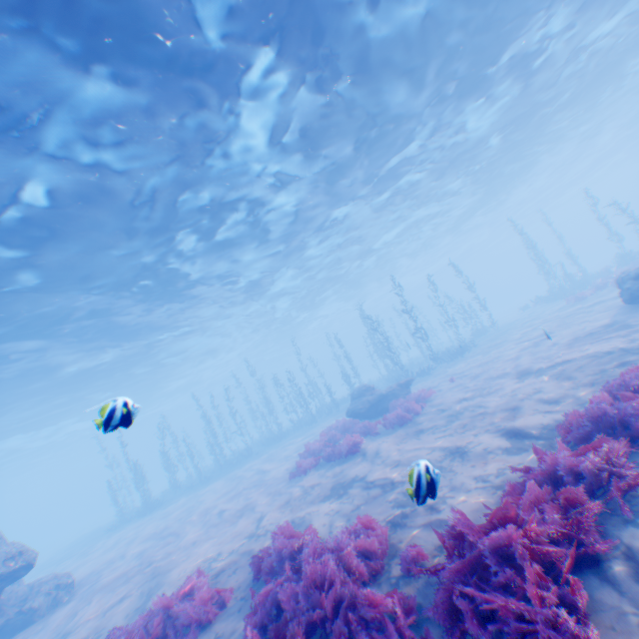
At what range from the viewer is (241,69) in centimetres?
1004

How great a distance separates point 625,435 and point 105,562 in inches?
824

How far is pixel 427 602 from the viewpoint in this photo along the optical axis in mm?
3930

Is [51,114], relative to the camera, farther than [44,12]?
Yes

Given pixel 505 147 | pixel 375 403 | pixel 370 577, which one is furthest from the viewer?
pixel 505 147

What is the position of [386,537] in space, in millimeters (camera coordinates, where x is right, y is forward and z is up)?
(1150, 5453, -3723)

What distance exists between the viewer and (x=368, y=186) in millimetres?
20672

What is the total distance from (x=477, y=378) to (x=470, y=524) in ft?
37.4

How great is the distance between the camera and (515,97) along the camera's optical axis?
1912cm

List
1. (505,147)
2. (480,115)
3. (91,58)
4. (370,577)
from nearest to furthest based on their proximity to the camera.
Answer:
1. (370,577)
2. (91,58)
3. (480,115)
4. (505,147)

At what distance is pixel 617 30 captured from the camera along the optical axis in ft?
58.1

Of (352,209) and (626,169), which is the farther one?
(626,169)

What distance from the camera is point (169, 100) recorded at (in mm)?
9875

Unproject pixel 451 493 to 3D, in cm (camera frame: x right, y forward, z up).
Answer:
(251, 606, -331)

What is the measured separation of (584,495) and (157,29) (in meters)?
12.8

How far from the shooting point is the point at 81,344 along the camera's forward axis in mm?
22203

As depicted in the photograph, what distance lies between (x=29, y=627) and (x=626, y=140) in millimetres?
67335

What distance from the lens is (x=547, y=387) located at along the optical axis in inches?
351

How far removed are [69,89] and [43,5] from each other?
184 cm

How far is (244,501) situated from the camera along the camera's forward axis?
44.3 ft

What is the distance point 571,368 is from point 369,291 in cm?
4439

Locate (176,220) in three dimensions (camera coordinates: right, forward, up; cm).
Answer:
(-674, 1503, 467)

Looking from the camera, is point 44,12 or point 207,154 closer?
point 44,12
